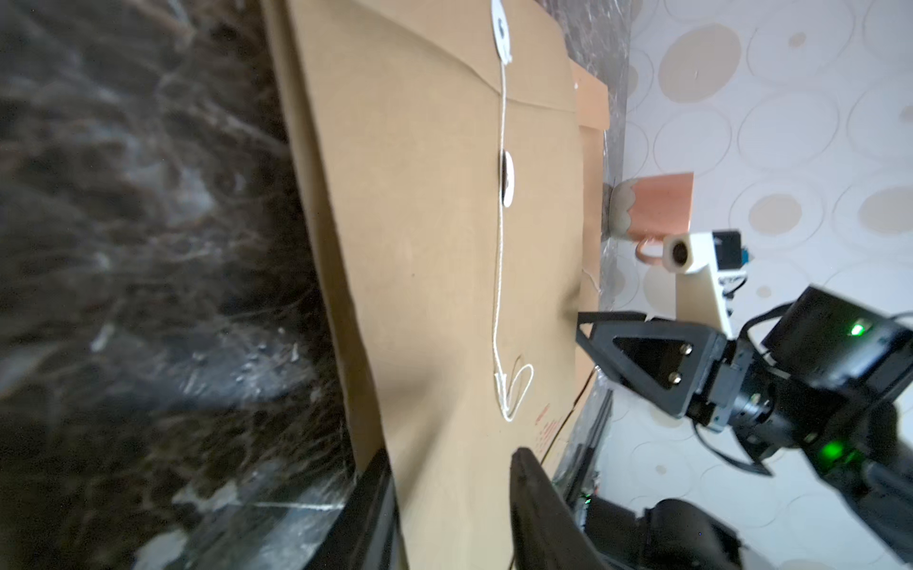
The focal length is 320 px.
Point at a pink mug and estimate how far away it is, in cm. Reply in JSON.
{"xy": [648, 203], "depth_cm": 42.1}
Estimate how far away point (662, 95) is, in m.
0.543
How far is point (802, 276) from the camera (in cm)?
47.7
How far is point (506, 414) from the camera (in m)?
0.184
